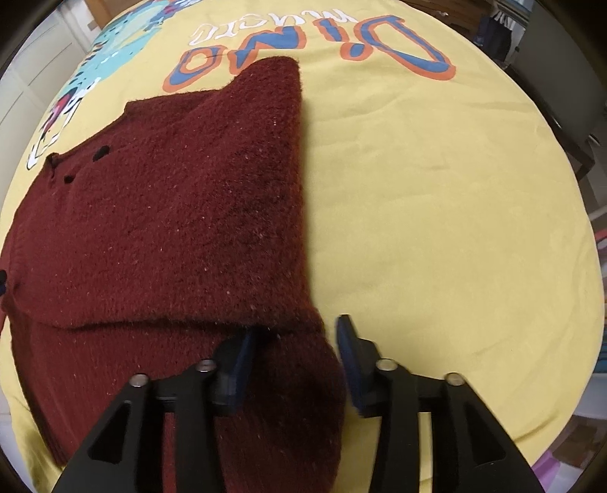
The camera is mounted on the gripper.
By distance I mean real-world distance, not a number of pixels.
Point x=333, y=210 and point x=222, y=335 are 3.7 in apart.
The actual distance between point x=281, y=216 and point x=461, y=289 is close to 4.5 in.
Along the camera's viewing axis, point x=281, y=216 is 4.6 in out.
